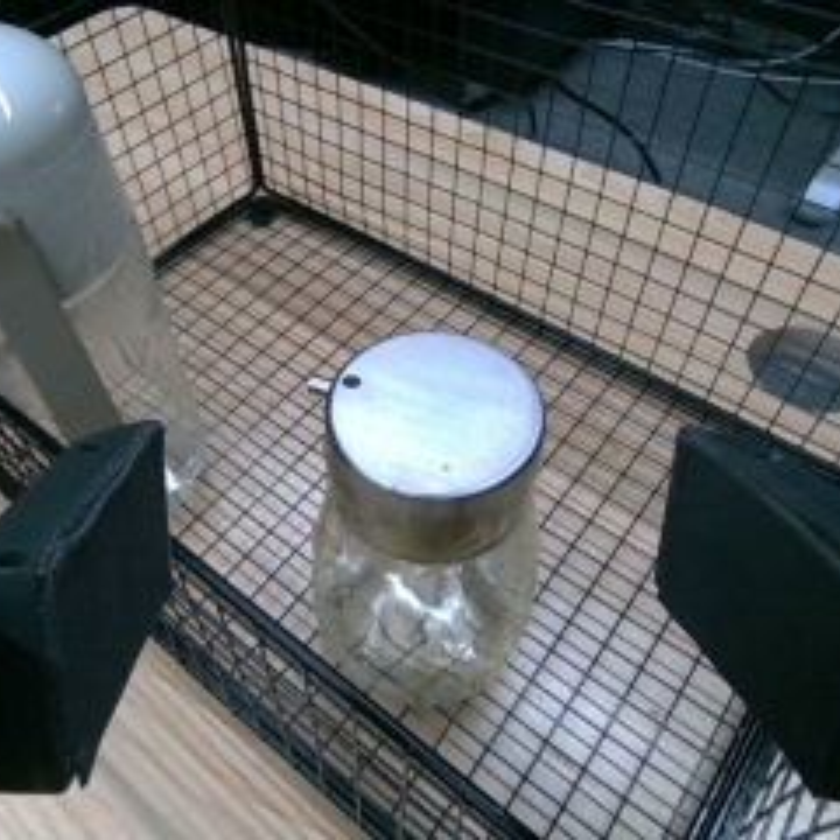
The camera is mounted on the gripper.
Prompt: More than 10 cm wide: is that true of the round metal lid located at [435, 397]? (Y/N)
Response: N

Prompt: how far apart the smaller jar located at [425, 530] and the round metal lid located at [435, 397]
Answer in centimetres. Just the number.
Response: 3.1

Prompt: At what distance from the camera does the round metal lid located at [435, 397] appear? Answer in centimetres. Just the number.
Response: 17.6

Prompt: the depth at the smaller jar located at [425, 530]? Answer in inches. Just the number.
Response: 6.6

